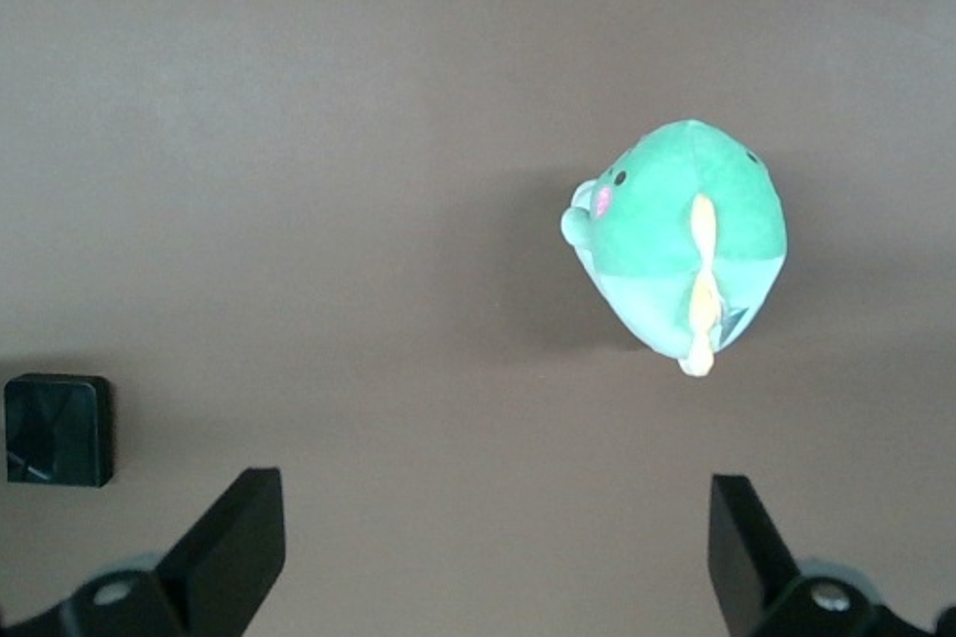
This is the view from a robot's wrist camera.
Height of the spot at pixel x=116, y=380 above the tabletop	0.0 centimeters
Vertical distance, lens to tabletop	53.5 centimeters
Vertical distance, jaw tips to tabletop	37.9 centimeters
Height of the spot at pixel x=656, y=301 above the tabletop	17.0 centimeters
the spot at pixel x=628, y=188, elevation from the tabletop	15.8 centimeters
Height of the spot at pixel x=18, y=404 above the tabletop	1.7 centimeters
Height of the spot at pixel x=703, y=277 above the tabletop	18.2 centimeters
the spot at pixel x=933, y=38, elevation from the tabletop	0.0 centimeters
